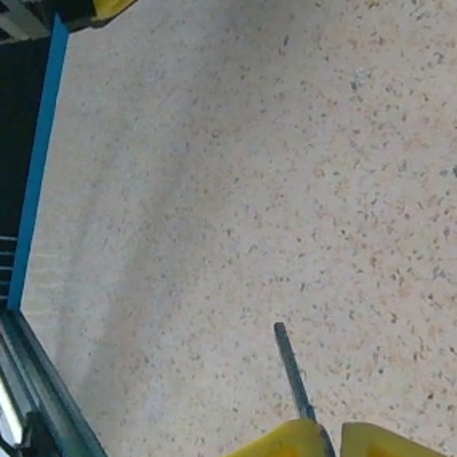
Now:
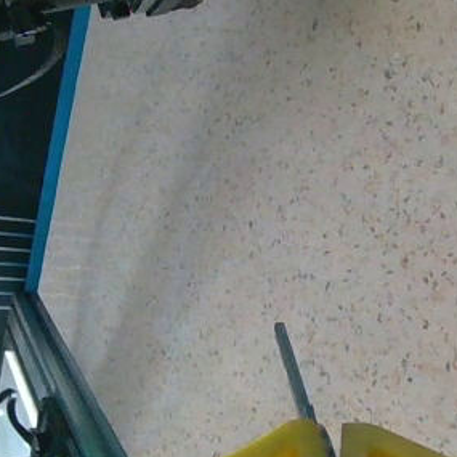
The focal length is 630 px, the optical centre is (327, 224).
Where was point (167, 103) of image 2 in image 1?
[146, 118]
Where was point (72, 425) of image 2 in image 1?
[57, 438]
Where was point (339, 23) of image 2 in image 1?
[308, 39]
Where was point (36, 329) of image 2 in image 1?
[18, 346]
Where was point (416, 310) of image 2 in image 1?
[384, 305]
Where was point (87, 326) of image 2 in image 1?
[70, 339]
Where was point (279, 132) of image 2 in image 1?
[254, 143]
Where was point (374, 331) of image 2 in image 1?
[347, 327]
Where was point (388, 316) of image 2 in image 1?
[360, 313]
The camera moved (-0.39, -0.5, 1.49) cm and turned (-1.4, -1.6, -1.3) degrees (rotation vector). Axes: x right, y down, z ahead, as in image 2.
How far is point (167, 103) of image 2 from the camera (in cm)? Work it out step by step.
Same point in image 1: (146, 118)
Lens distortion: small
With the camera's turn undone = (146, 118) rotated by (1.4, 1.6, 1.3) degrees = (167, 99)
Disparity in y = 99 − 103 = -4 px, too small to triangulate
Estimated depth ≈ 43.3 cm
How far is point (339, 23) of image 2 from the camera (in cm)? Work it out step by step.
Same point in image 1: (308, 39)
Lens distortion: small
With the camera's turn undone = (308, 39) rotated by (1.4, 1.6, 1.3) degrees = (330, 22)
Disparity in x = 330 − 339 = -9 px, too small to triangulate
Estimated depth ≈ 28.4 cm
